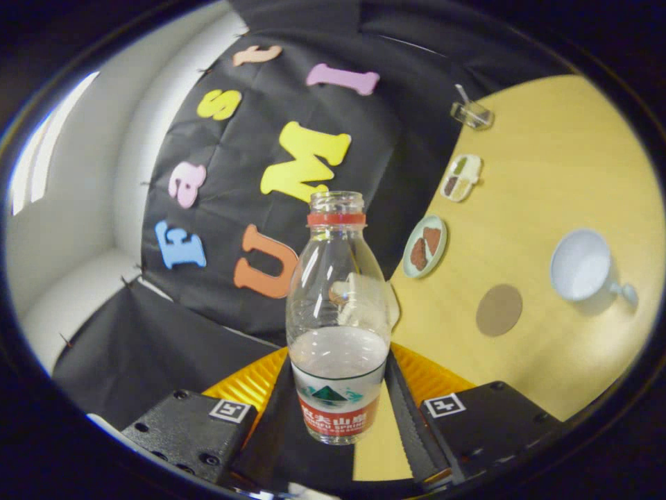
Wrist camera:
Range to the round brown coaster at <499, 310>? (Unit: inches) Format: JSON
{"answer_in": 11.2}
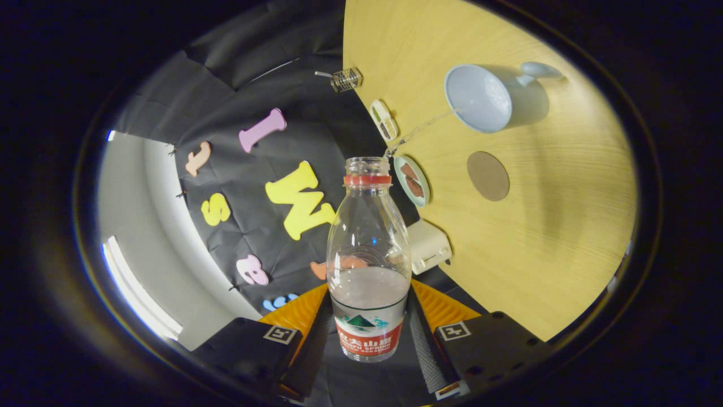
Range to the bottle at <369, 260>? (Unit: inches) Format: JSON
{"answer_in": 4.0}
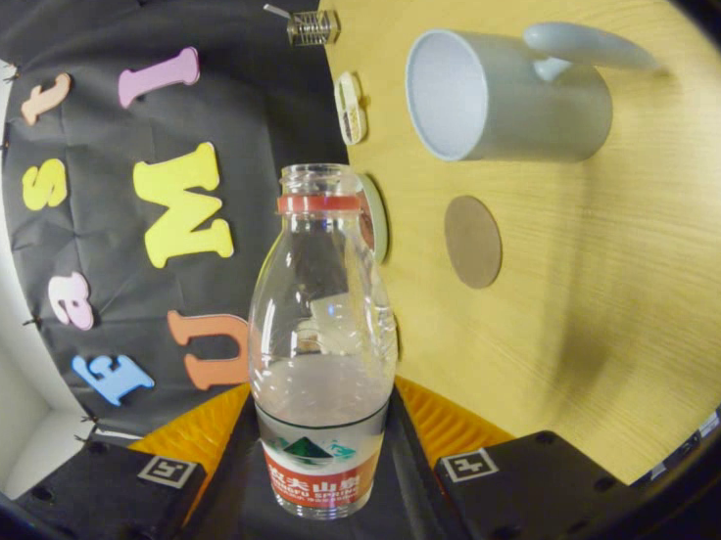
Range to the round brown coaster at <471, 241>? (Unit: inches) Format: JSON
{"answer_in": 12.3}
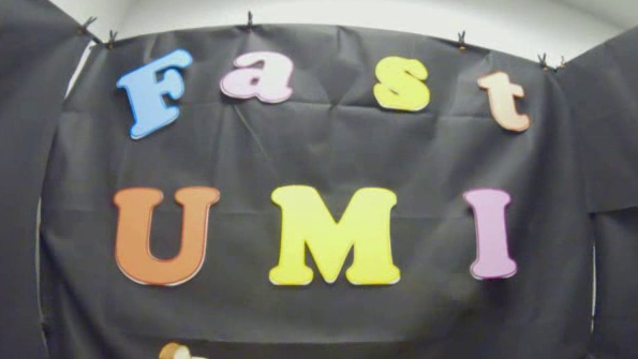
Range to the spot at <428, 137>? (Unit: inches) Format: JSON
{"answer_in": 42.7}
